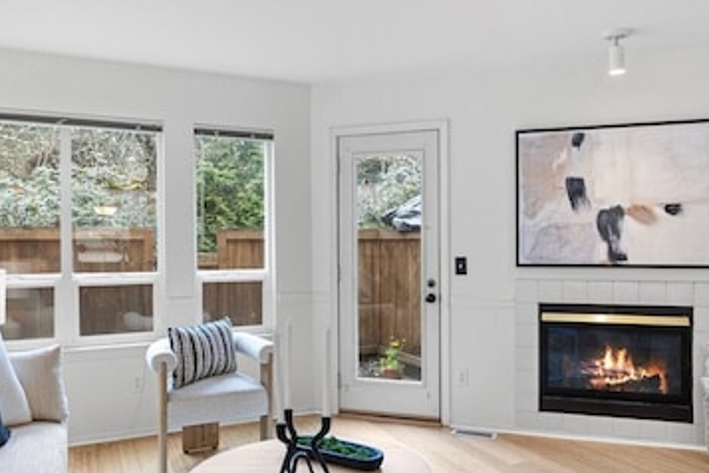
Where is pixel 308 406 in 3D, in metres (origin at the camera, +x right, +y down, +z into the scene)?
(-0.33, 1.24, 4.94)

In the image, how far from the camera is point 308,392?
4.93 m

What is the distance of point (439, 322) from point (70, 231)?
96.5 inches

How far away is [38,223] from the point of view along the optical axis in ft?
13.9

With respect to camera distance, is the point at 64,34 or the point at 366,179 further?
the point at 366,179

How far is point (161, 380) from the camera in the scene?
349 cm

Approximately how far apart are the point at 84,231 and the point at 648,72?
361 centimetres

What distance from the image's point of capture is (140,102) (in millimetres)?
4417

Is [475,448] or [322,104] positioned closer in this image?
[475,448]

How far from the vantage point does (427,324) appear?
464 centimetres

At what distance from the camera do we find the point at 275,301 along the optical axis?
4825 millimetres

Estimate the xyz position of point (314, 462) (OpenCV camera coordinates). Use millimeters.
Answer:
(-143, 825, 2465)

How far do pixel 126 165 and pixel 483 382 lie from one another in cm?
273

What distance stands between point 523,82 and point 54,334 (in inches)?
132

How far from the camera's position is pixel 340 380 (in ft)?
15.9

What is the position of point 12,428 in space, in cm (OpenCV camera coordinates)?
(-139, 78, 279)

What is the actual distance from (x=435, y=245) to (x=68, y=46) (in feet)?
8.37

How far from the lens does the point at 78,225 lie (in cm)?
432

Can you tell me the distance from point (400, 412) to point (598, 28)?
9.03 feet

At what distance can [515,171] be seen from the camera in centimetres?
439
